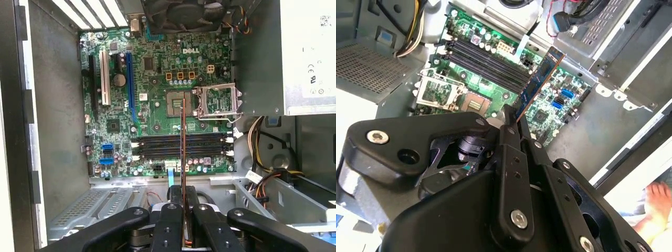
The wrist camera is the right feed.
Query: Report the point-to-point distance between the surface at (582, 150) and the ram seen at (540, 84). Tell me briefly.
Result: The 3D distance between the surface at (582, 150) and the ram seen at (540, 84) comes to 20.8 centimeters.
Query: The ram seen at (540, 84) is it farther from camera than the surface at (660, 33)?
Result: No
Query: Give me the depth of the surface at (444, 49). Tell me briefly.
Result: The surface at (444, 49) has a depth from the camera of 29.1 centimeters.
Query: Tell me how far into the scene the surface at (546, 176) sits, measured from the camera. Tell me briefly.
Result: In this image, the depth of the surface at (546, 176) is roughly 9.1 centimeters.
